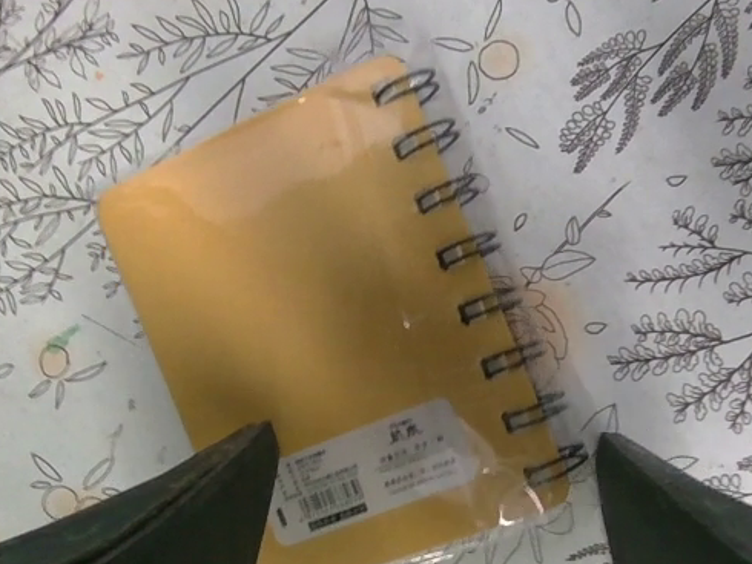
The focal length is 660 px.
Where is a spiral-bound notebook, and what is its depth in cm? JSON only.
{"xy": [300, 250], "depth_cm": 15.0}
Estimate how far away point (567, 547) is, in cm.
15.6
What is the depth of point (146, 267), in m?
0.15
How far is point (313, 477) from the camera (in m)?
0.16
